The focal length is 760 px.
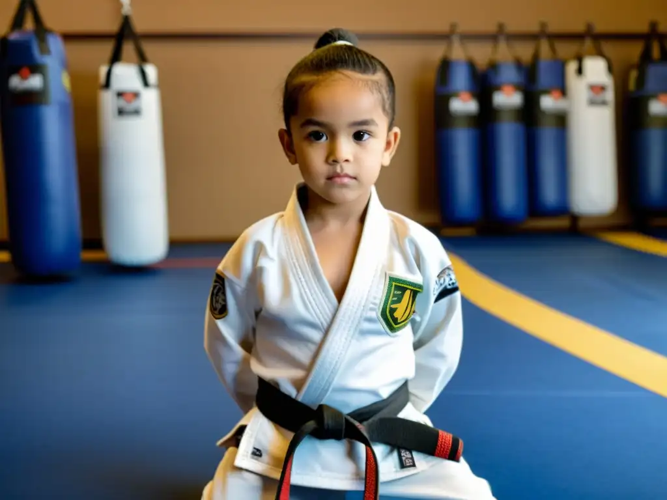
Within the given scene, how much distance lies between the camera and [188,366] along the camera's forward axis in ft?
10.6

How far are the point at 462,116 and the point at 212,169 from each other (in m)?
2.26

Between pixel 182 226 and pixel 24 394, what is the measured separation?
4060 mm

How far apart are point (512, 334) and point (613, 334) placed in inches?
18.3

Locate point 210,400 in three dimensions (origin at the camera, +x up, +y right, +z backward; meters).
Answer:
(-0.56, -0.46, -2.86)

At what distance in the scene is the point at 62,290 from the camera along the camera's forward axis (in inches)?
192

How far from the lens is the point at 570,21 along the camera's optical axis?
705 centimetres

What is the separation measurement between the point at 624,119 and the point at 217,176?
12.6ft

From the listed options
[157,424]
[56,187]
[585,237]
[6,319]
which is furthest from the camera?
[585,237]

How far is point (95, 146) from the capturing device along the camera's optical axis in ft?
21.9

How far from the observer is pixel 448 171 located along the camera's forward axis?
6.62 metres

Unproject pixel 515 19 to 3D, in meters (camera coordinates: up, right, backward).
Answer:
(2.10, 1.66, -6.98)

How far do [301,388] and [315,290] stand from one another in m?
0.23

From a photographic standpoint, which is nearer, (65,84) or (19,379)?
(19,379)

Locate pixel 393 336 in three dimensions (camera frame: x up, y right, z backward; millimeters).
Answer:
(-204, 143, -1811)

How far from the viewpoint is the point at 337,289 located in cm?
179

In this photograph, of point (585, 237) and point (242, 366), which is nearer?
point (242, 366)

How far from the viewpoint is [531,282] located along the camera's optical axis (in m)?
4.84

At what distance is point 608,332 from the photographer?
3.64 m

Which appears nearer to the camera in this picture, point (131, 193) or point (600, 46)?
point (131, 193)

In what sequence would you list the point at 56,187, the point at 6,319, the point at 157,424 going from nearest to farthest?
1. the point at 157,424
2. the point at 6,319
3. the point at 56,187

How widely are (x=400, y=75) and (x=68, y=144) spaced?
3.15 meters

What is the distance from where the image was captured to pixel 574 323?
384 centimetres
